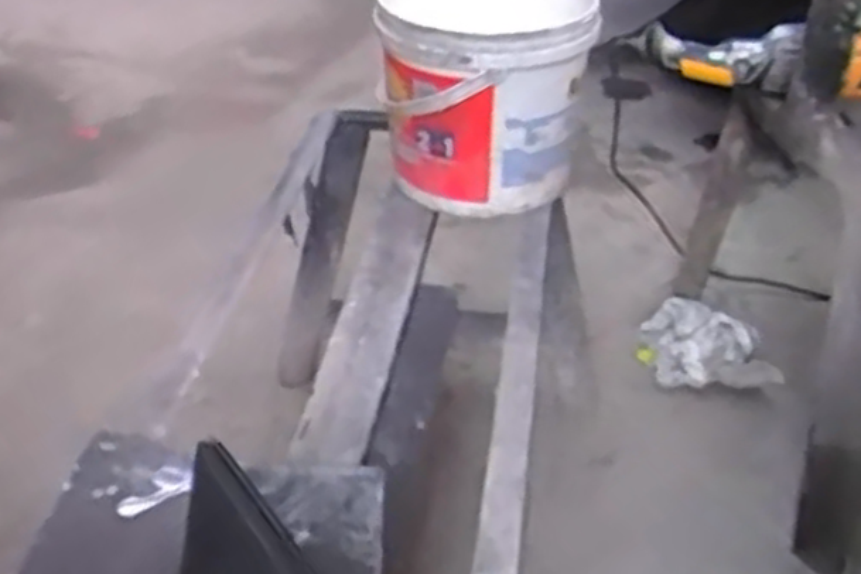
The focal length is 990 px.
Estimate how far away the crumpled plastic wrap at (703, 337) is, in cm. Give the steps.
Endpoints: (640, 327), (783, 382)
Real size ≈ 19.5 cm
Size in the image = sqrt((783 - 640)^2 + (382 - 327)^2) = 153 px
Distance from the camera = focal length * real size / size in the image = 990 * 19.5 / 153 = 126.2 cm
